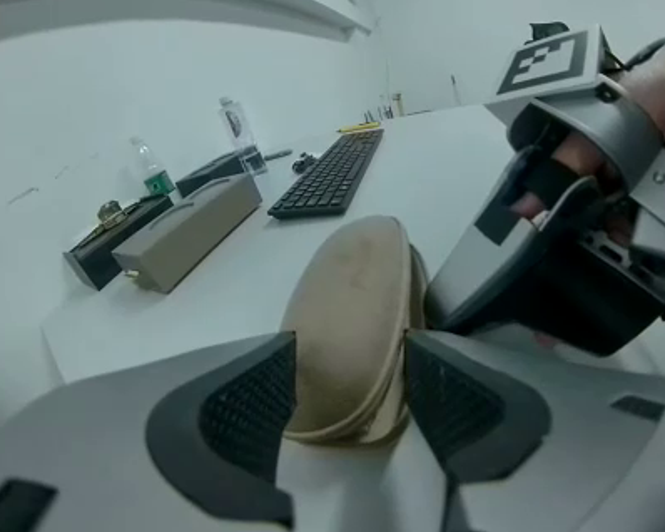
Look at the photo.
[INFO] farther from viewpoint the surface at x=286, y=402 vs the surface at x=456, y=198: the surface at x=456, y=198
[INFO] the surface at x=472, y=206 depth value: 266 millimeters
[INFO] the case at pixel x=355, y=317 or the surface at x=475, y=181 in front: the case at pixel x=355, y=317
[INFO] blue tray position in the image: not in this picture
